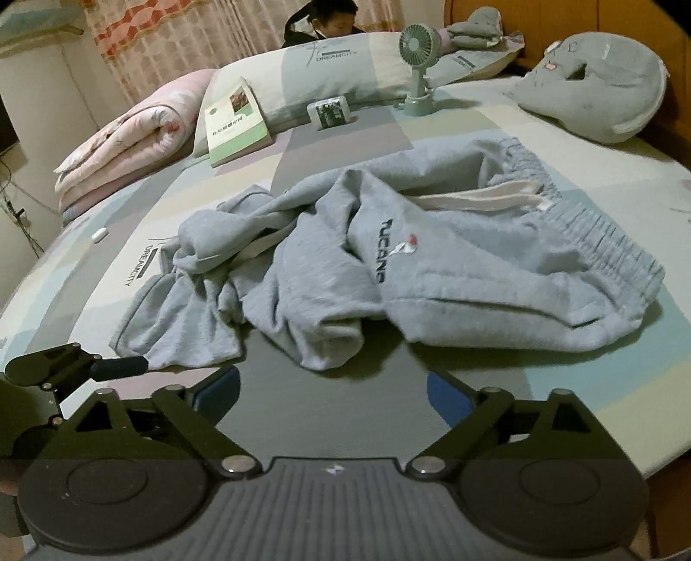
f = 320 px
closer one (the spot at pixel (202,93), the spot at pixel (278,88)) - The spot at pixel (278,88)
closer one (the spot at pixel (546,290), the spot at pixel (245,319)) - The spot at pixel (546,290)
closer one (the spot at pixel (485,124), the spot at pixel (583,325)) - The spot at pixel (583,325)
depth reading for the spot at pixel (494,159) - 11.9 inches
